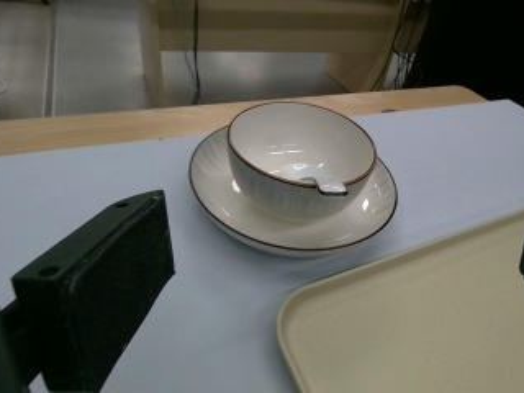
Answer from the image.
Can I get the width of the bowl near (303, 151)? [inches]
A grasp on the bowl near (303, 151) requires a jaw opening of about 4.3 inches.

